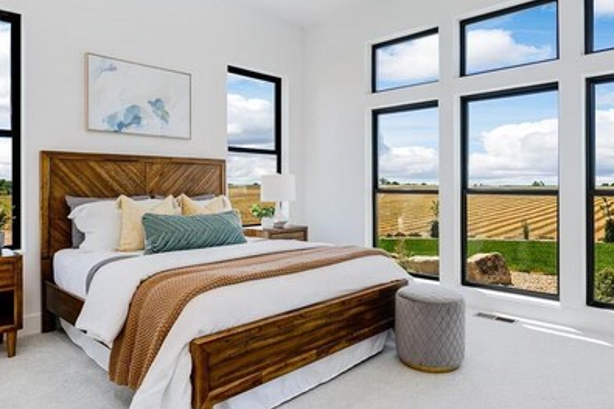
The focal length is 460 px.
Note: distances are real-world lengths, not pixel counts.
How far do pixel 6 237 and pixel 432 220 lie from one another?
3824 millimetres

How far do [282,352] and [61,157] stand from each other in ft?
8.30

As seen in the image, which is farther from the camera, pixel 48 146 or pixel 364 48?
pixel 364 48

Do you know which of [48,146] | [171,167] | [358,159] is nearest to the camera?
[48,146]

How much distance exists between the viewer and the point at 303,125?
5747 millimetres

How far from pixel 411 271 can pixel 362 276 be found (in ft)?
6.97

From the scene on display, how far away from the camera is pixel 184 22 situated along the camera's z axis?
451 cm

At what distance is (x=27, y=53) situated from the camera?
11.6 feet

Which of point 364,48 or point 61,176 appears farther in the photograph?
point 364,48

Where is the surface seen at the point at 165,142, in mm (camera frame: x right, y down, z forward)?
(-1378, -614, 4445)

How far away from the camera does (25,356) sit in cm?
317

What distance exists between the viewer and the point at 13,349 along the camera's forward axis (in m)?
3.15

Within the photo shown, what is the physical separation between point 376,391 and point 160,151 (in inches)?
118

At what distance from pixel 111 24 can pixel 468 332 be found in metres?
4.00

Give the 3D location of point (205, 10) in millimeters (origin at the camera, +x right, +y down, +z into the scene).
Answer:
(-1050, -2028, 4669)

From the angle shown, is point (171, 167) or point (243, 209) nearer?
point (171, 167)

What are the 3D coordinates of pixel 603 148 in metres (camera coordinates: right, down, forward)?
(2.42, -0.46, 3.68)

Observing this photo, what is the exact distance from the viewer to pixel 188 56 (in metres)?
4.56

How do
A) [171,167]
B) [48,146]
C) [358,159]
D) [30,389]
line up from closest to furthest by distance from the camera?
1. [30,389]
2. [48,146]
3. [171,167]
4. [358,159]

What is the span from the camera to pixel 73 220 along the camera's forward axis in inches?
143

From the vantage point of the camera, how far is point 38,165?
11.9 ft

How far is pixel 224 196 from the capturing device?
4.47 metres

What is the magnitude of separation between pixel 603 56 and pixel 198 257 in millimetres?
3448
